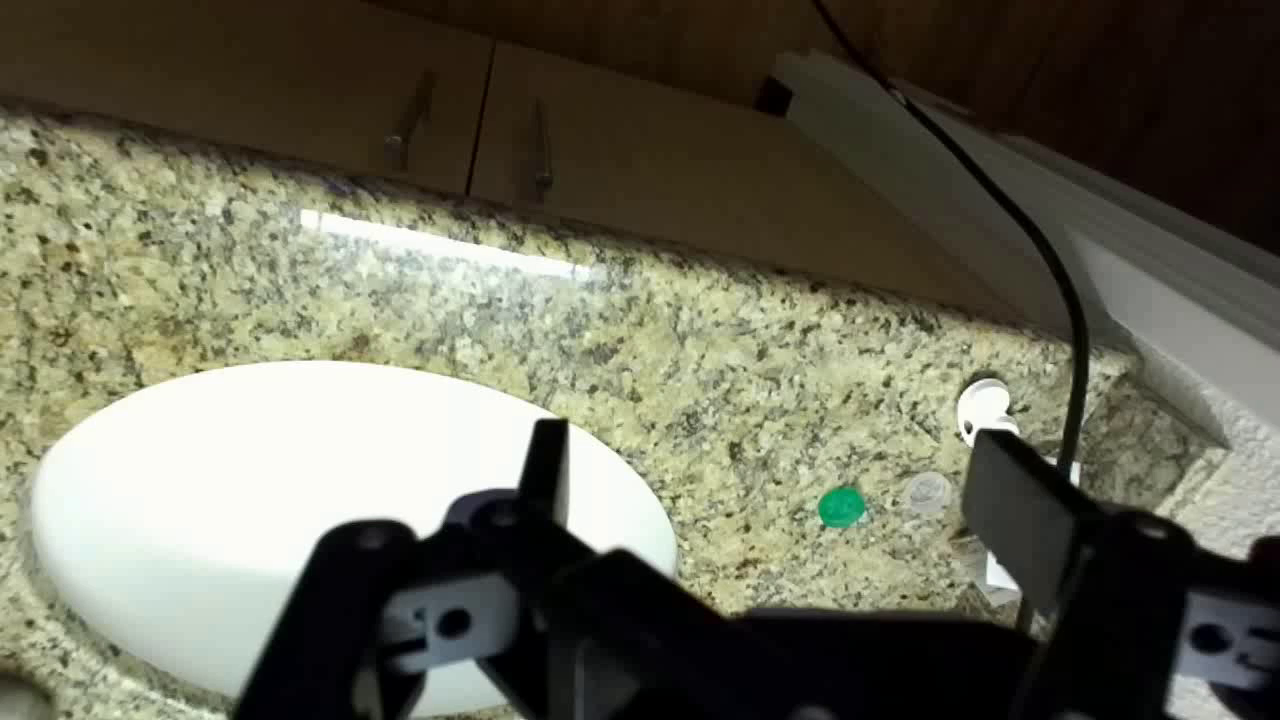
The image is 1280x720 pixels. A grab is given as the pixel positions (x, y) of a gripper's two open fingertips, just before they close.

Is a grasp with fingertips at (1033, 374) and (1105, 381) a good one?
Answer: Yes

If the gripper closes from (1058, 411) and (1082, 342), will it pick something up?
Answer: No

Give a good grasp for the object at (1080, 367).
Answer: [[1027, 394], [1104, 379]]

